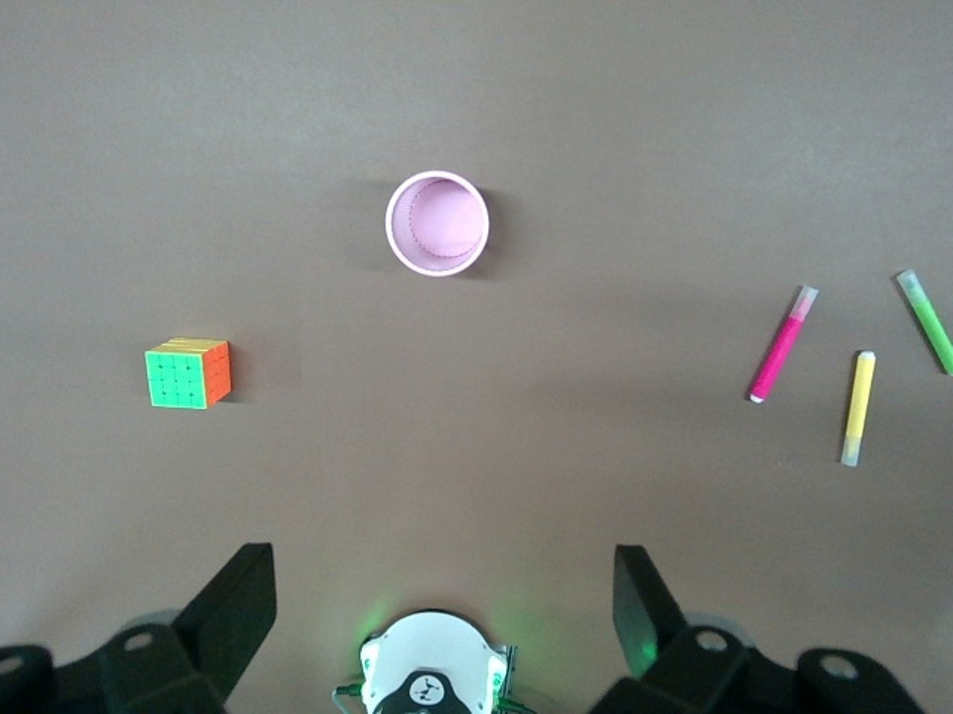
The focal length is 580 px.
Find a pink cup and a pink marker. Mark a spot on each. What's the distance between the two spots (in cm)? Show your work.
Pink cup: pixel (438, 219), depth ≈ 58.2 cm
Pink marker: pixel (789, 333), depth ≈ 60.7 cm
Difference across the image ≈ 38.7 cm
Depth difference = 60.7 - 58.2 = 2.5 cm
Straight-line distance = sqrt(difference across the image^2 + depth difference^2) = sqrt(38.7^2 + 2.5^2) = 38.8 cm
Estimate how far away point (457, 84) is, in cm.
56.0
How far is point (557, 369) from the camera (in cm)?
63.4
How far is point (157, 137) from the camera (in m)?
0.58
